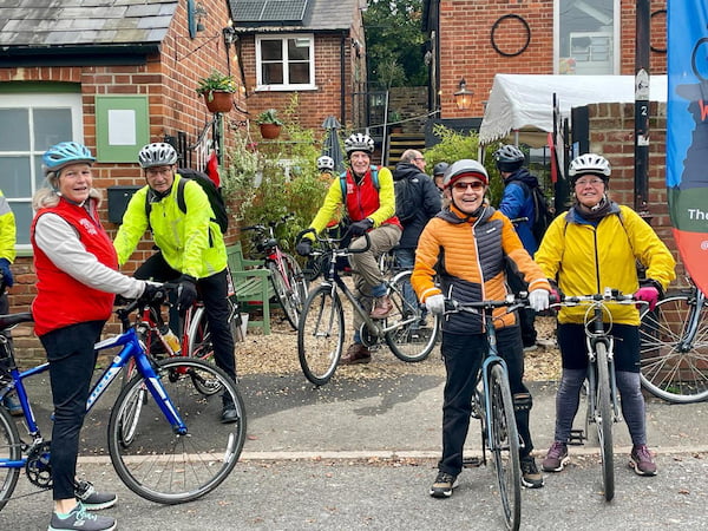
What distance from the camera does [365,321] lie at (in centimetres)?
720

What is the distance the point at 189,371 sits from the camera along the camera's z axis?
15.5 ft

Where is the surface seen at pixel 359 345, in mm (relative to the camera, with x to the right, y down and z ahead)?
(49, 729, 7422)

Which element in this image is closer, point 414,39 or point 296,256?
point 296,256

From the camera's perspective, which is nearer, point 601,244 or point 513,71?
point 601,244

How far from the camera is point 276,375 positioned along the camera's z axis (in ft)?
23.3

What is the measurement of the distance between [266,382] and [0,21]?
4268mm

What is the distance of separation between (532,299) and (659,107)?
305 centimetres

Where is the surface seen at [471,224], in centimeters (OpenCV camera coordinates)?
(64, -22, 442)

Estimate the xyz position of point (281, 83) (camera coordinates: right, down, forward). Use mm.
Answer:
(-1971, -4951, 22016)

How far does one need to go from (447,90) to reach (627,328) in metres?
11.4

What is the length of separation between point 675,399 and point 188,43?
5.78 meters

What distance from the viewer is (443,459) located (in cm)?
449

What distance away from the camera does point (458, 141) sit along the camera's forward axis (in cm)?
1345

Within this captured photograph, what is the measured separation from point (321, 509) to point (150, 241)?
398 cm

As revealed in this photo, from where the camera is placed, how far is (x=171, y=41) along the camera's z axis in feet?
25.4

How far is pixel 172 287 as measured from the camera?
457cm

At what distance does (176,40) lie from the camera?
7.92 meters

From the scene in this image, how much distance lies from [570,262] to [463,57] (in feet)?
37.0

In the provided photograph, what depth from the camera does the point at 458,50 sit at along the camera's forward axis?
604 inches

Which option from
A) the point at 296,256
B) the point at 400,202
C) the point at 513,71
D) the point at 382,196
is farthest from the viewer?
the point at 513,71

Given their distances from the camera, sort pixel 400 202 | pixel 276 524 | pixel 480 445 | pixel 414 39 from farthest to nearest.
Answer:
pixel 414 39
pixel 400 202
pixel 480 445
pixel 276 524

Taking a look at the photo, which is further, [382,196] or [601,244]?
[382,196]
